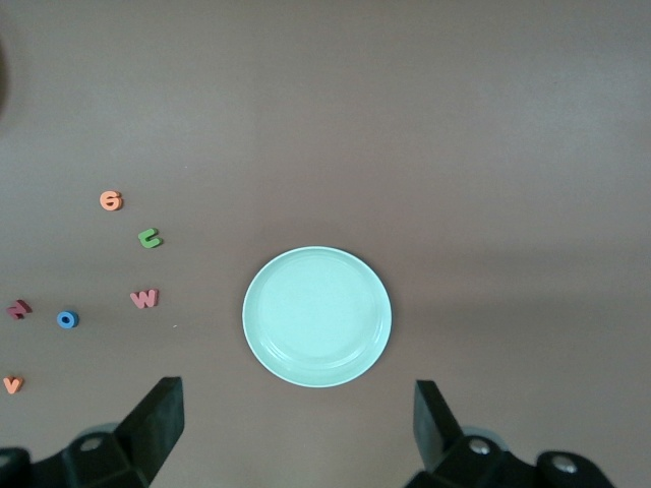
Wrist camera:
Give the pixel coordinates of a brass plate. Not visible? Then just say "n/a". n/a
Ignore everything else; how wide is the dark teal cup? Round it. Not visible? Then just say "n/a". n/a
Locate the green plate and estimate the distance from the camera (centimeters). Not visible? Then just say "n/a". (316, 316), 54 centimetres
